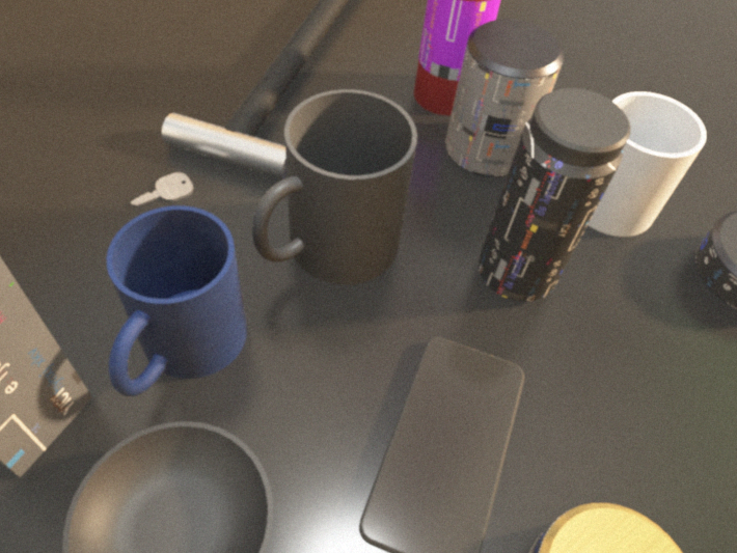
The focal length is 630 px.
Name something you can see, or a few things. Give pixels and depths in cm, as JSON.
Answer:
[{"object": "phone", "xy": [444, 460], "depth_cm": 38.9}, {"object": "can", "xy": [499, 92], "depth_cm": 47.3}, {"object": "mug", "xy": [171, 270], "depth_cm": 42.8}, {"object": "key", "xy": [167, 190], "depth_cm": 50.9}]

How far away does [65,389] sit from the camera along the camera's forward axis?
1.229ft

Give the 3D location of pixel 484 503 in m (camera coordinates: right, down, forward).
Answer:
(0.068, 0.134, 0.375)

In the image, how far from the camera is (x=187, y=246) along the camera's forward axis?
413 millimetres

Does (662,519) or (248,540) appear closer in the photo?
(248,540)

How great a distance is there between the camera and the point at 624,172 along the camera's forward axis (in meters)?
0.469

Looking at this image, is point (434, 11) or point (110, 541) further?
point (434, 11)

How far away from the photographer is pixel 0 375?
31.9 centimetres

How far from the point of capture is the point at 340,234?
423mm

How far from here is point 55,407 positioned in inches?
14.69

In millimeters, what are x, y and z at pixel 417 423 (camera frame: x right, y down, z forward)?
(31, 93, 401)

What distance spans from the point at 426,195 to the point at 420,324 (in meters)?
0.127

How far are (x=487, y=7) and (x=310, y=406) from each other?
1.129 ft

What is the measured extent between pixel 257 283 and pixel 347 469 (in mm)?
153

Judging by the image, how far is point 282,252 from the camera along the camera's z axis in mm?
443

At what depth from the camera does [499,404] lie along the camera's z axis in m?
0.413

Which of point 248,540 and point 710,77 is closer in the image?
point 248,540

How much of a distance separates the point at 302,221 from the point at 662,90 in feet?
1.401
